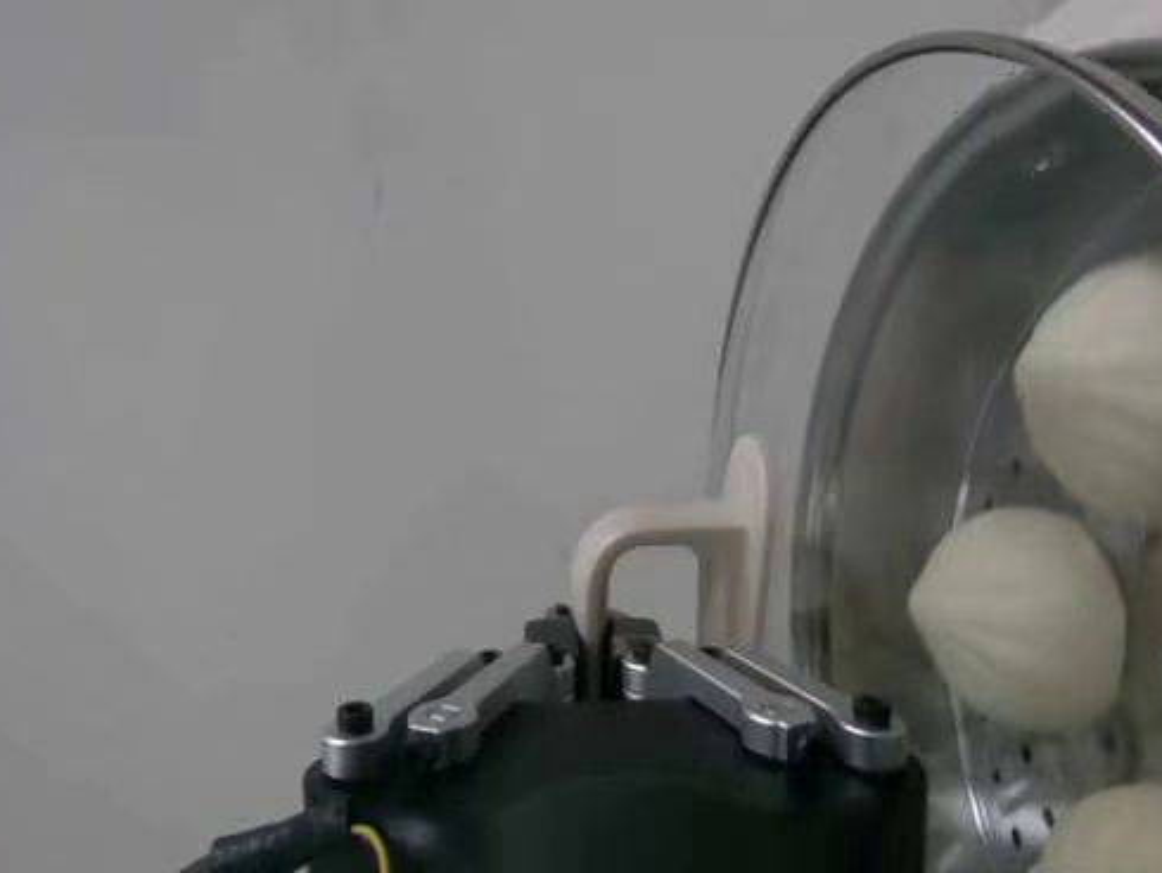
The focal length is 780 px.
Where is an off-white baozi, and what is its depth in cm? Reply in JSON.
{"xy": [1018, 610], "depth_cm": 25.0}
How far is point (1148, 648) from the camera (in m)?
0.24
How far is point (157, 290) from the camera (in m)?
0.52
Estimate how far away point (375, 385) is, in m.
0.52
